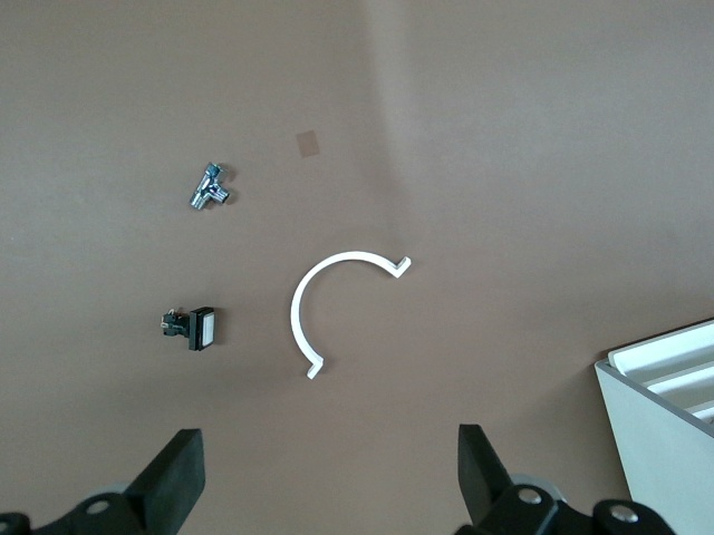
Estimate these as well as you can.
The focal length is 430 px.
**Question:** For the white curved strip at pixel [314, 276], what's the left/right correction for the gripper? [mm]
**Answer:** Left by 50 mm.

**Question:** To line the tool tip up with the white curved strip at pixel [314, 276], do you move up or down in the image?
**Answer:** Up.

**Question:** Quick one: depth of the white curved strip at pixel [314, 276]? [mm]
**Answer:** 555 mm.

